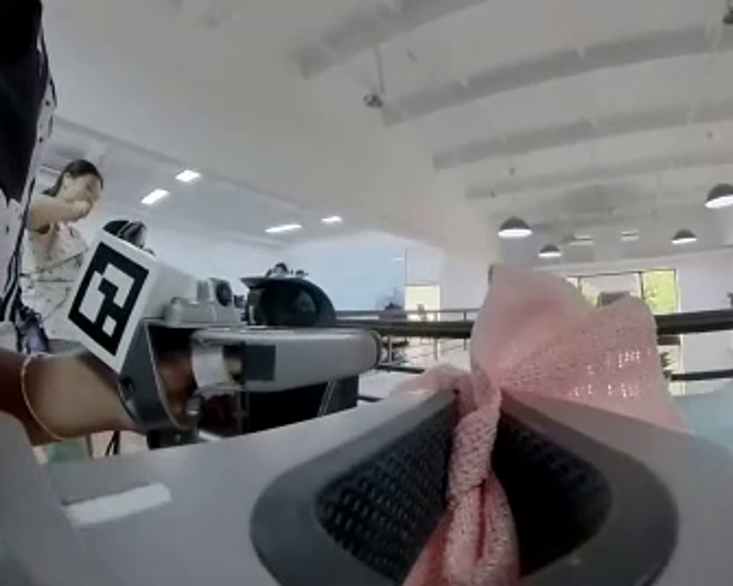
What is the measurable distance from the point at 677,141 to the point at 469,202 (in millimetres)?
4593

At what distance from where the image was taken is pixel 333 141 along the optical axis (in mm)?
4268

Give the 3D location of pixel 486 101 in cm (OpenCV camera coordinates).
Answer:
(157.4, -266.3, 386.7)

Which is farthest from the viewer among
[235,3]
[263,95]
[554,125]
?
[554,125]

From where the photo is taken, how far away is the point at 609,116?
363.7 cm

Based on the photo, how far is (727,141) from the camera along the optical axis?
297.7cm

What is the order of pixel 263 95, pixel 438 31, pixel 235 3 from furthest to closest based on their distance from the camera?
pixel 263 95 → pixel 438 31 → pixel 235 3

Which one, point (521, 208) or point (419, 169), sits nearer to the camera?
point (419, 169)

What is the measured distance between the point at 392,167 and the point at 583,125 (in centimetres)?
325.7

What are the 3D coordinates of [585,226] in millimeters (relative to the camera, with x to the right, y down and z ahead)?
(4939, -1400, 6303)

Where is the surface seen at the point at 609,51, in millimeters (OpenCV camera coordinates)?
(2656, -2749, 2419)

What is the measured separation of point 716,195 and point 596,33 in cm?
283.8

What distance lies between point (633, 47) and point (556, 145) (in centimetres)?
216.3

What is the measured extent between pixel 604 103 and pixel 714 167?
2.97 meters

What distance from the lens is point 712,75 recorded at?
2.05 m

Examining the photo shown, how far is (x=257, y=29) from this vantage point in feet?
9.40

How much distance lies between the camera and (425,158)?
5.79 meters

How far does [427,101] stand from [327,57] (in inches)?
61.58

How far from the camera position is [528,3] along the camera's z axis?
2118 millimetres

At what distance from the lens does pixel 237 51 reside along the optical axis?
297.6cm

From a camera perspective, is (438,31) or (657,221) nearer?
(438,31)

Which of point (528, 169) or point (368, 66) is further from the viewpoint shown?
point (528, 169)

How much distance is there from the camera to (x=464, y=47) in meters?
2.94
